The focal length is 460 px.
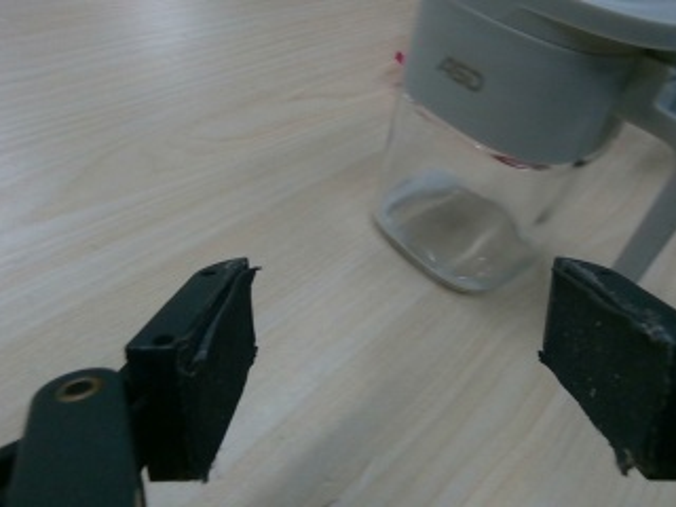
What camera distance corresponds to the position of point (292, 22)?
37.5cm

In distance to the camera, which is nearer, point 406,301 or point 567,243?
point 406,301

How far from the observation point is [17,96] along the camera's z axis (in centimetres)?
25.2

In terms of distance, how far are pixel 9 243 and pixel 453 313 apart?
176mm

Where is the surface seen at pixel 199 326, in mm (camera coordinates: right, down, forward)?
(-21, 11, 71)

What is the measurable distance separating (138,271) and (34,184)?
2.84 inches

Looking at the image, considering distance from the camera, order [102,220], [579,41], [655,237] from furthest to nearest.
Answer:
[102,220], [655,237], [579,41]

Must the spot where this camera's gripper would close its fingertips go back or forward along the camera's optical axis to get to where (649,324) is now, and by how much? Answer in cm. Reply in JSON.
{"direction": "back", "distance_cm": 4.6}

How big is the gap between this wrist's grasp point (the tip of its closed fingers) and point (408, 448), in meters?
0.064

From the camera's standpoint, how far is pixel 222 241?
0.646 feet

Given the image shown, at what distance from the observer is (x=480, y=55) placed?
0.137 meters

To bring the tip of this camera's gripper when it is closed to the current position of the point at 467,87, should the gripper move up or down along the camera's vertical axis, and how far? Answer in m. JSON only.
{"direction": "up", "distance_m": 0.061}

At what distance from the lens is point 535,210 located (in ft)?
0.794

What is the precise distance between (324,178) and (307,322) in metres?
0.090

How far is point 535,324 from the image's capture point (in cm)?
18.7

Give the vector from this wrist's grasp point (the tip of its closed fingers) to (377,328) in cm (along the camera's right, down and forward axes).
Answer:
(-0.1, 2.1, 6.3)

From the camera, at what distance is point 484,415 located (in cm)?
15.6

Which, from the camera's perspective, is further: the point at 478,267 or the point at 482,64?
the point at 478,267

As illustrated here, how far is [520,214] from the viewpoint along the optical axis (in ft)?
0.780

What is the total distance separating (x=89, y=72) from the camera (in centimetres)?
27.8

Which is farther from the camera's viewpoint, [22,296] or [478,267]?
[478,267]

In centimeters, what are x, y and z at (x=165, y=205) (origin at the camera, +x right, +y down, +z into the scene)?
(-7.6, -2.1, 20.8)

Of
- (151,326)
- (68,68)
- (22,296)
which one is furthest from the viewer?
(68,68)

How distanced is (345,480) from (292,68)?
26.8cm

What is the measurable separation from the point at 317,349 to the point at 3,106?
212 millimetres

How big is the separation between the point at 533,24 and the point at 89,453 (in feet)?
0.449

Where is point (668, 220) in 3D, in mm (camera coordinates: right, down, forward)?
(105, -10, 139)
